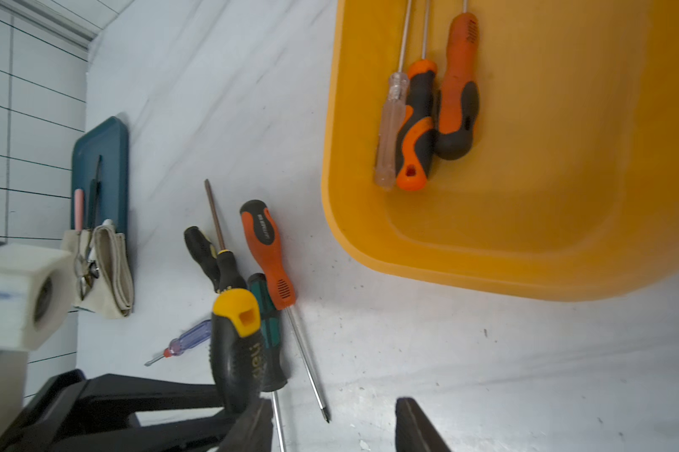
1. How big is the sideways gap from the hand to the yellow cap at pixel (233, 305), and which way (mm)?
48 mm to the left
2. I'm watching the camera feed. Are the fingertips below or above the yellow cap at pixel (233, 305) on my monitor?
below
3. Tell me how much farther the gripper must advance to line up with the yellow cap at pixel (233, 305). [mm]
46 mm
